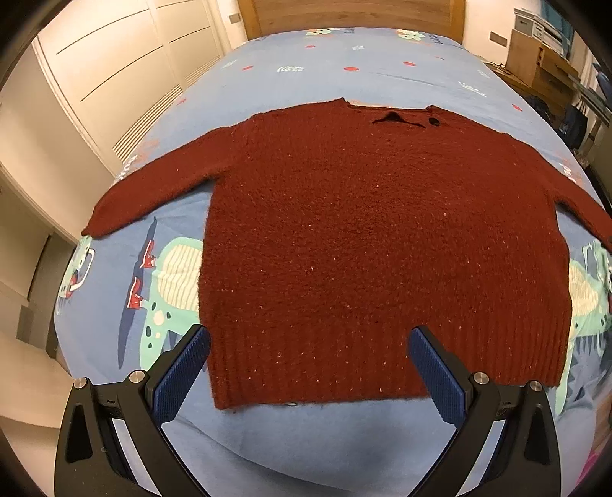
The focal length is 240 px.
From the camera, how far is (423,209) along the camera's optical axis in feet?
0.779

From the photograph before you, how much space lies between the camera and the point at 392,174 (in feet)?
0.886

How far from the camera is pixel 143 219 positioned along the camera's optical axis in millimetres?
331

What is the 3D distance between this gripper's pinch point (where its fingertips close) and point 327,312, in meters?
0.083

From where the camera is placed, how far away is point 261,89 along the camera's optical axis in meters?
0.496

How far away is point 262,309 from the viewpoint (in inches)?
8.74

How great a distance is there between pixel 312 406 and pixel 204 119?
601mm

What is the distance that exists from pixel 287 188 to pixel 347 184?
72 millimetres

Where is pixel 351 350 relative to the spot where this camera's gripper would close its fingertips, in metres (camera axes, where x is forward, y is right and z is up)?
(0.064, 0.038, -0.048)

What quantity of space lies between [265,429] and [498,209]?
0.359 meters

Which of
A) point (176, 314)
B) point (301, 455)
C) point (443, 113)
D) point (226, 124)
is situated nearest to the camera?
point (301, 455)

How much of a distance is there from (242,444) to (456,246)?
0.978ft

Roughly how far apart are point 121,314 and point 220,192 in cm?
23.2

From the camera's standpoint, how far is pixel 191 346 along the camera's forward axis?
0.086 metres

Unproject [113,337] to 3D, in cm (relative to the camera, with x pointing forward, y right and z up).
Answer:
(24.1, -28.2, -11.8)

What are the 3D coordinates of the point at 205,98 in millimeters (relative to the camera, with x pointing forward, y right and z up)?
(545, -309, 471)

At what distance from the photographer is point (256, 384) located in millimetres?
193

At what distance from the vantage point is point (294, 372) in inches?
7.59

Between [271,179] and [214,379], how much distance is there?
0.782ft

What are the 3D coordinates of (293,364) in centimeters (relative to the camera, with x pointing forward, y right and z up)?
(19.6, -1.3, -9.7)

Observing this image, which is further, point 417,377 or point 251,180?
point 251,180

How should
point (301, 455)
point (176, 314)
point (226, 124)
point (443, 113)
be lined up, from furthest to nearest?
point (226, 124) → point (443, 113) → point (176, 314) → point (301, 455)

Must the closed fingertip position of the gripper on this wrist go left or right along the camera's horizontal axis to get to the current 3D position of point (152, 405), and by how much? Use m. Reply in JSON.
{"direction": "left", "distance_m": 0.050}

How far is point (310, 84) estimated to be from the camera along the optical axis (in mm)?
471

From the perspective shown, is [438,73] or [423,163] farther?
[438,73]

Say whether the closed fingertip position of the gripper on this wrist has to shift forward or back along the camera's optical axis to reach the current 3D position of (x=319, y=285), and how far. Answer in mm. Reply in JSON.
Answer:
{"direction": "forward", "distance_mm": 91}

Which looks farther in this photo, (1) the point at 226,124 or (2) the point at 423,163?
(1) the point at 226,124
